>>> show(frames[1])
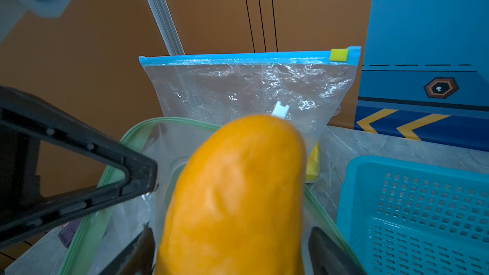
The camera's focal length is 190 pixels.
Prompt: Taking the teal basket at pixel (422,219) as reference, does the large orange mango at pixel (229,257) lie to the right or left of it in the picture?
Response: left

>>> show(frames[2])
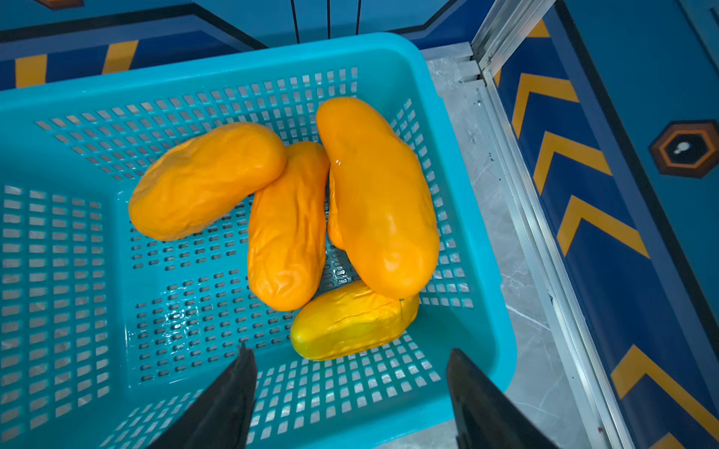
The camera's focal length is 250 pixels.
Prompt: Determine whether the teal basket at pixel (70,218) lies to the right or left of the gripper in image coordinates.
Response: left

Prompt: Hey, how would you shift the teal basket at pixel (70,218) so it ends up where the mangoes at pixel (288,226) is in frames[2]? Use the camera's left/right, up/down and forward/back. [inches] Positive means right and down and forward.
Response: 7.6, 0.2, -0.4

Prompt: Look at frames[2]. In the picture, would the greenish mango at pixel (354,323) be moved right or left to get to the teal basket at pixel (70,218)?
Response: left

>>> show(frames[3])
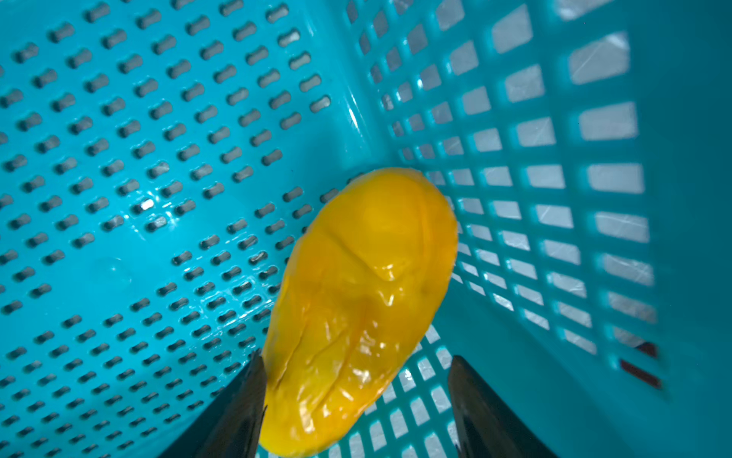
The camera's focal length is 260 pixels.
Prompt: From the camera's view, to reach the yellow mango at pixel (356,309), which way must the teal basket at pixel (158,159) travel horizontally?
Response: right

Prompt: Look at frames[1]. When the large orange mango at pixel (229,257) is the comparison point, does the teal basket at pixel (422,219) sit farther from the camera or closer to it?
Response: farther

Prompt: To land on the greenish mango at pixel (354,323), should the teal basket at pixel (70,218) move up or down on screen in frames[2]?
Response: down

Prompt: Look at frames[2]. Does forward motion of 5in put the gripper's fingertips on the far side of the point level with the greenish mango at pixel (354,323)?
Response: yep

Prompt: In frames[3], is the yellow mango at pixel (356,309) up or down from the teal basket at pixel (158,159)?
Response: down

